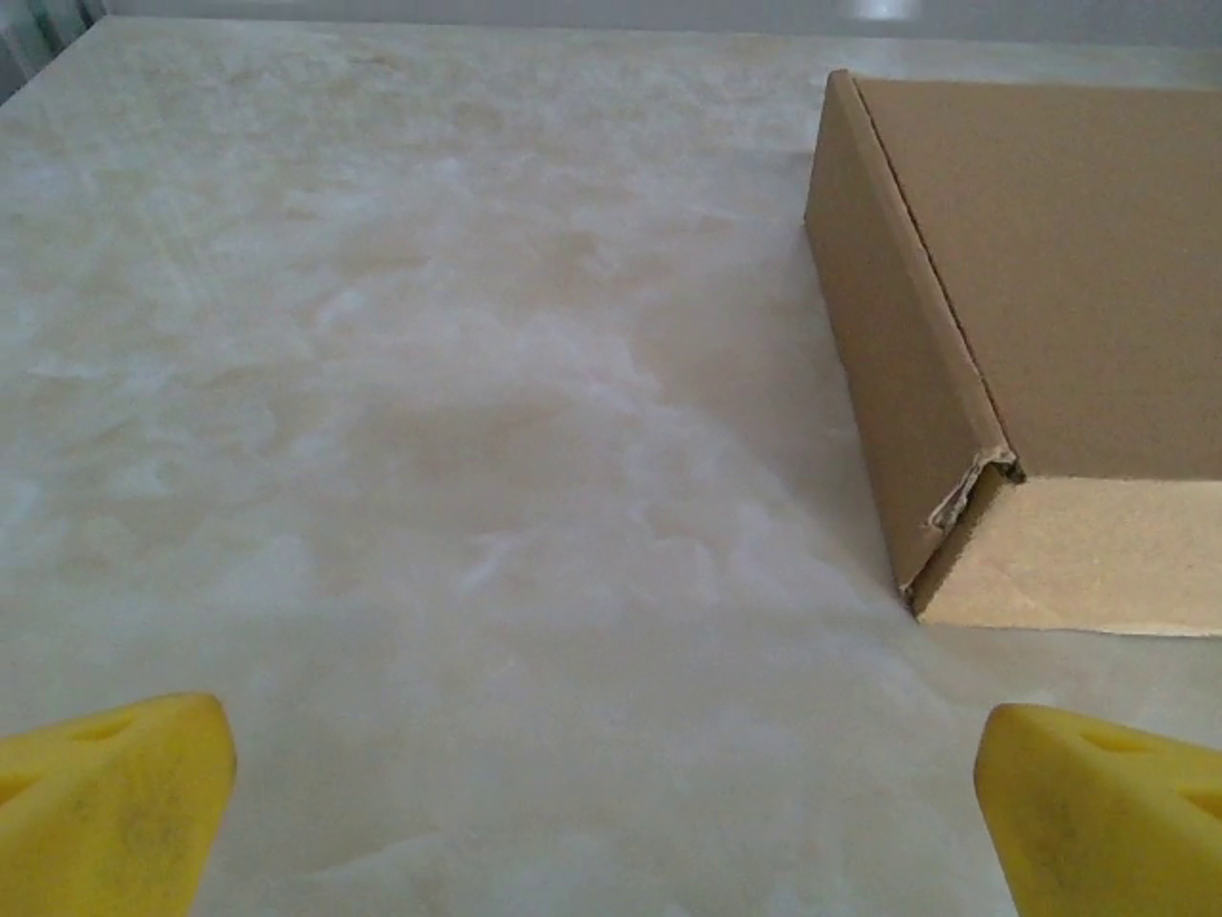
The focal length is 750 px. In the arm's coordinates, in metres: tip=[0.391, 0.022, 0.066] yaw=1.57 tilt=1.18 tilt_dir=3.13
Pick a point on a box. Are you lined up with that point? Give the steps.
Box: pixel (1016, 239)
Where the gripper would land if it went straight down: (590, 856)
Gap right in the picture ≈ 0.094 m
Gap up in the picture ≈ 0.116 m
Picture right, in the arm's axes = (cos(yaw), sin(yaw)) = (cos(1.57), sin(1.57)) = (0.001, 1.000)
Picture up, in the arm's axes = (-sin(yaw), cos(yaw)) = (-1.000, 0.001)
Move = gap right × picture right + gap up × picture up = 0.094 × (0.001, 1.000) + 0.116 × (-1.000, 0.001) = (-0.116, 0.094) m
New position = tip + move = (0.391, 0.022) + (-0.116, 0.094) = (0.275, 0.116) m
Distance to move = √((-0.116)² + 0.094²) = 0.149 m
Lined up (within 0.02 m)? 0.149 ≥ 0.02, so no
